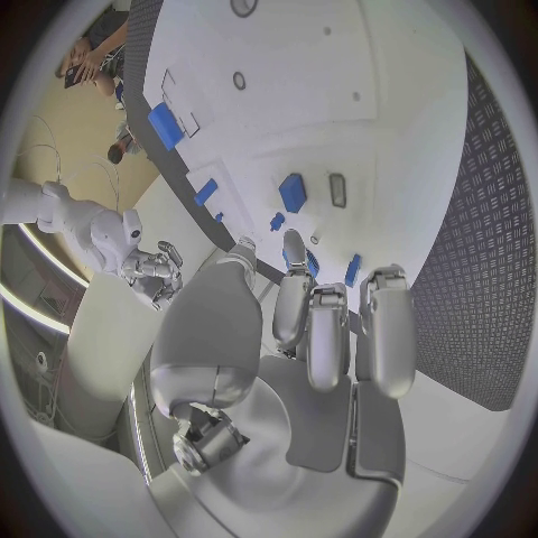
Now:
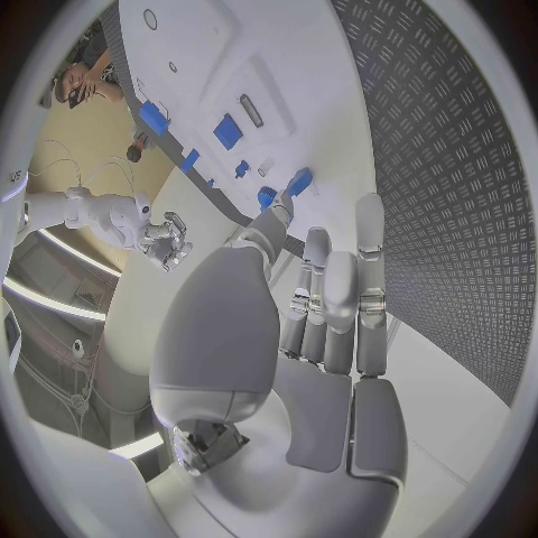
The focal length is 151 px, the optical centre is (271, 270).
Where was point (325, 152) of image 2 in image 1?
[386, 249]
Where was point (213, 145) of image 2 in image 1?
[245, 185]
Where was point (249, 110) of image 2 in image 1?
[335, 188]
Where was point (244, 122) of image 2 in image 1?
[319, 193]
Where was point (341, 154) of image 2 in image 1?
[399, 255]
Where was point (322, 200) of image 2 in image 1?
[360, 274]
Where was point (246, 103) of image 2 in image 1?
[336, 181]
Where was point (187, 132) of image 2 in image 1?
[206, 157]
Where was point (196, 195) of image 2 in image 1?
[176, 213]
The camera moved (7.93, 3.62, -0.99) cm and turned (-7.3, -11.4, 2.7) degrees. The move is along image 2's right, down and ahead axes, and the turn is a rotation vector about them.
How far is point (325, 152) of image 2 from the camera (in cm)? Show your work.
In image 1: (386, 249)
Lens distortion: too large to triangulate
Estimated depth ~ 9.3 cm
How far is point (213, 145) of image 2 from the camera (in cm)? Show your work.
In image 1: (245, 185)
Lens distortion: too large to triangulate
Estimated depth ~ 18.2 cm
